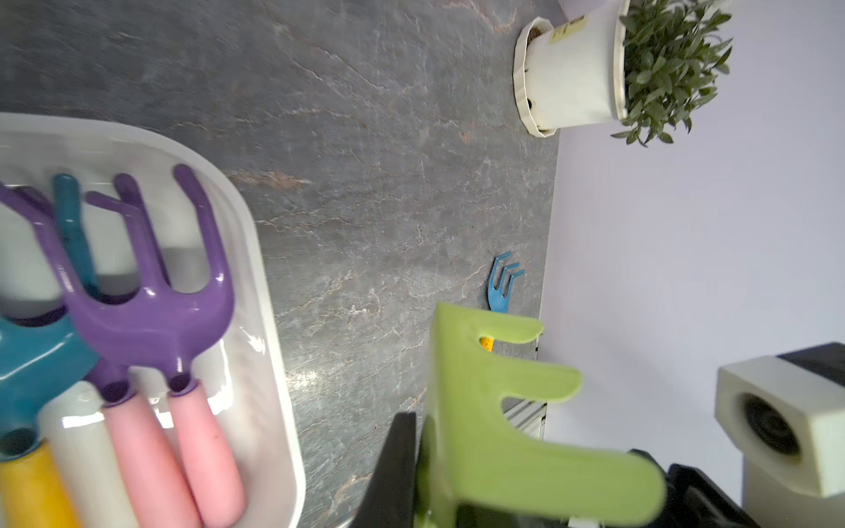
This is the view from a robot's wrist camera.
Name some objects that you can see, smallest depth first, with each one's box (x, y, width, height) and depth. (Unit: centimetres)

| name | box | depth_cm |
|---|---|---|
| white plastic tray | [0, 113, 305, 415] | 20.9 |
| potted green plant | [612, 0, 120, 146] | 36.4 |

